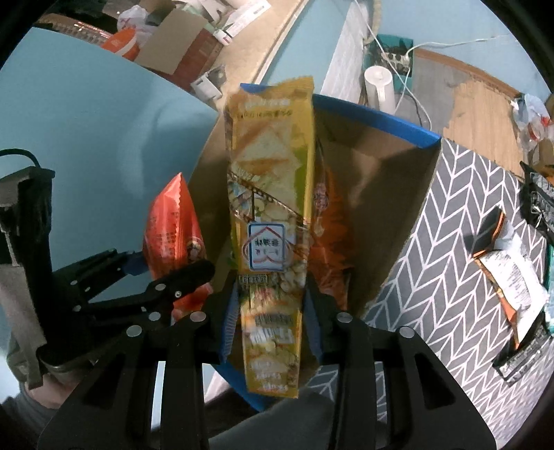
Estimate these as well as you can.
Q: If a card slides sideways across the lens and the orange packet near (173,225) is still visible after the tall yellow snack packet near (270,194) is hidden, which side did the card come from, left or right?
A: Right.
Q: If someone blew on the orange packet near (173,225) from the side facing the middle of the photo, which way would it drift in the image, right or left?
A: Left.
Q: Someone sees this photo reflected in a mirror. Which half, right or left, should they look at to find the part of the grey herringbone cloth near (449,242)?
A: Left.
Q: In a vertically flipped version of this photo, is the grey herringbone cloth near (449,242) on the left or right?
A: Right.
